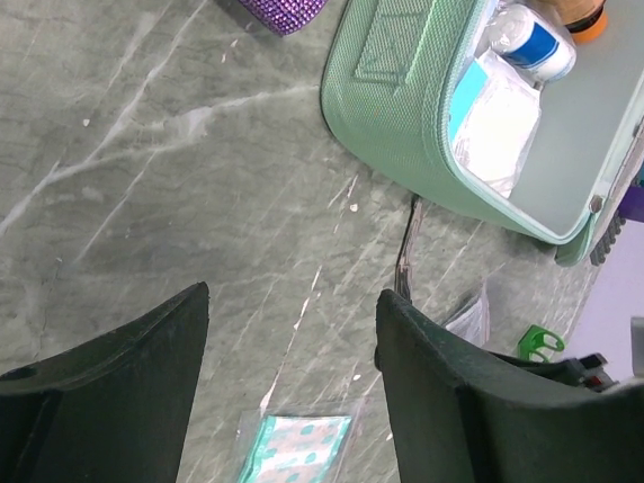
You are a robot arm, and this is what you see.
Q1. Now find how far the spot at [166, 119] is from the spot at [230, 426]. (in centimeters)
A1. Best guess: 18.9 cm.

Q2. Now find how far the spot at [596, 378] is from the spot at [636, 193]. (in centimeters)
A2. Best guess: 37.6 cm.

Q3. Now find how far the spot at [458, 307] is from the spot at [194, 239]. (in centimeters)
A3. Best guess: 29.0 cm.

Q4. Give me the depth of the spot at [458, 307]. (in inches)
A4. I'd say 16.7 in.

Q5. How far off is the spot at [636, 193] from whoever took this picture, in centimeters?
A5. Roughly 57.9 cm.

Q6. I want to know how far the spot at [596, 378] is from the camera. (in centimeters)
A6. Around 31.5 cm.

